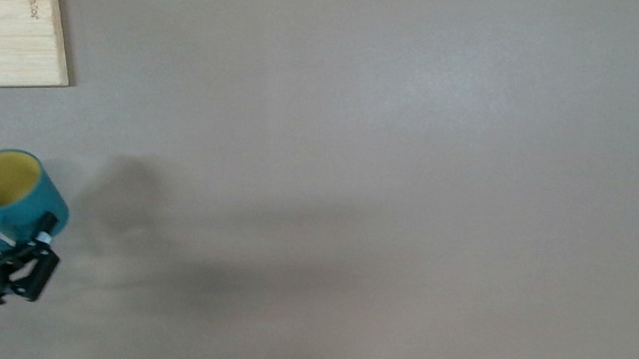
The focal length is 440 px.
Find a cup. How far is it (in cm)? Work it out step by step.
Location: (29, 195)
Edge pixels: (34, 156), (34, 237)
Span in the image = 237 - 156 = 81 px
True span ≈ 9.5 cm
Depth = focal length * true span / span in the image = 440 * 9.5 / 81 = 51.6 cm
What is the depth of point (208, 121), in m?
0.617
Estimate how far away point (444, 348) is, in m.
0.675
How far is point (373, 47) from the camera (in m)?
0.595
